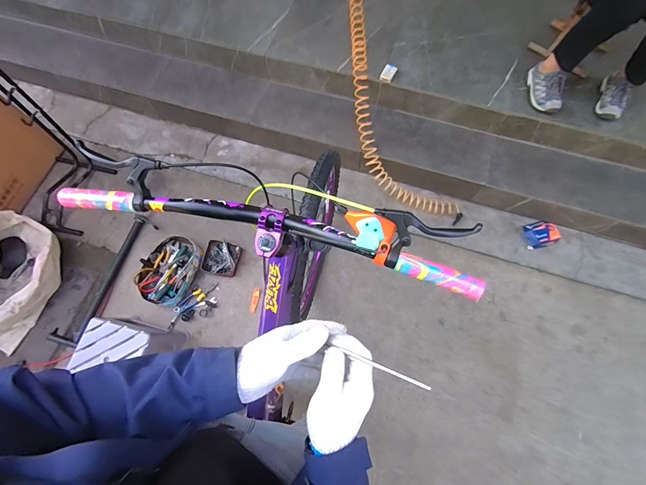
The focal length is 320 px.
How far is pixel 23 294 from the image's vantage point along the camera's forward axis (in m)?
1.316

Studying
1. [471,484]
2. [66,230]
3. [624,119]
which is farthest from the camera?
[66,230]

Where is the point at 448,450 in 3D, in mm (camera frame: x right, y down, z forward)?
(481, 795, 1209)

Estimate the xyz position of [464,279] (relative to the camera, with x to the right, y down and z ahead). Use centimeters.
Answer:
(20.5, 5.4, 45.8)

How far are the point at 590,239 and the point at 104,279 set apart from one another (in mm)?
2248

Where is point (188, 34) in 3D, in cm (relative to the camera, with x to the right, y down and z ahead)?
(-66.1, -102.5, 155.9)

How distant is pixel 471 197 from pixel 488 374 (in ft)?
2.603

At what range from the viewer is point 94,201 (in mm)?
504

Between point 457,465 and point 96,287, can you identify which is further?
point 96,287

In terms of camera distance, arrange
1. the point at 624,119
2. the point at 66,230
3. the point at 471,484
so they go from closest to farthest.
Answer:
the point at 471,484 < the point at 624,119 < the point at 66,230

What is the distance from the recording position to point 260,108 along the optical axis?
159.1cm

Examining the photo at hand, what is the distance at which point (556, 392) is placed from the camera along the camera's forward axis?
1.262 meters

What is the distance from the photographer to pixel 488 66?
4.794ft

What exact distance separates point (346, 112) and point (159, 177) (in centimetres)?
99.7

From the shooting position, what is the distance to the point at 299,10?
161.3cm

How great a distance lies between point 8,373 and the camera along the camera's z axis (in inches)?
12.56

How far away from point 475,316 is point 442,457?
56.0 centimetres

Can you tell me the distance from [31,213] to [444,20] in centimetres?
223.6

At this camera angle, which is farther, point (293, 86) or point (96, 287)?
point (293, 86)

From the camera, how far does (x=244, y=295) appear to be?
4.751 feet

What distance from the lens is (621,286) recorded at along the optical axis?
139.4 cm

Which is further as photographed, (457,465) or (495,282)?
(495,282)

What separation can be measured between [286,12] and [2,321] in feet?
6.248
